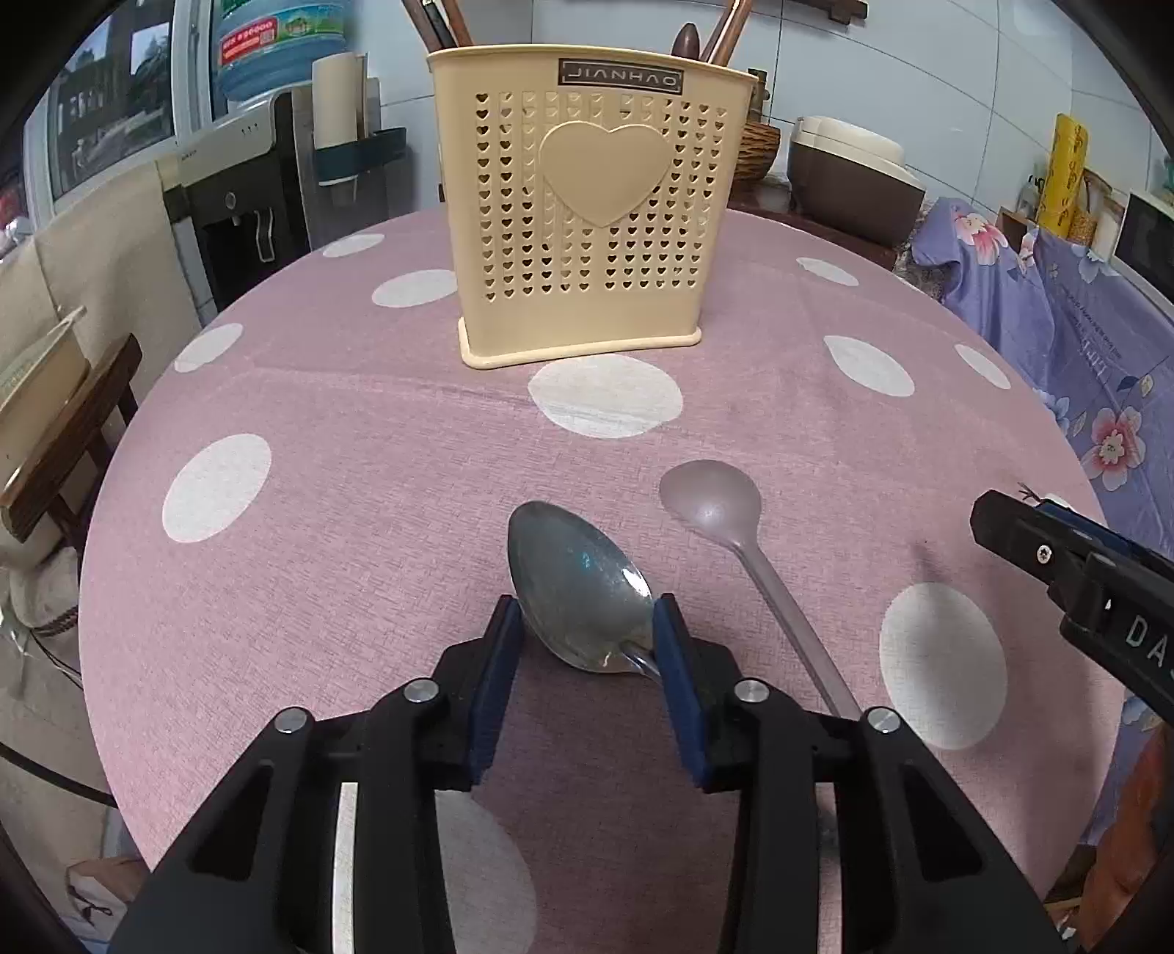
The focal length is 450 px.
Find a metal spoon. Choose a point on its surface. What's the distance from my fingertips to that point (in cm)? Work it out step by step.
Where the fingertips would meet: at (587, 609), depth ≈ 13.1 cm
Metal spoon: at (585, 597), depth ≈ 12.0 cm
Forward = object depth - fingertip depth = 12.0 - 13.1 = -1.1 cm
Right of the fingertips ≈ 0.0 cm
Down from the fingertips ≈ -0.6 cm
Straight-line distance = √(forward² + right² + down²) = √((-1.1)² + 0.0² + (-0.6)²) = 1.3 cm
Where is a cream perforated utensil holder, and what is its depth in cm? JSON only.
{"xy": [588, 164], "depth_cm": 14.8}
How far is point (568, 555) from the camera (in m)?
0.124
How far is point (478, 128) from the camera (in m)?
0.127
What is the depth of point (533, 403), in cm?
19.5
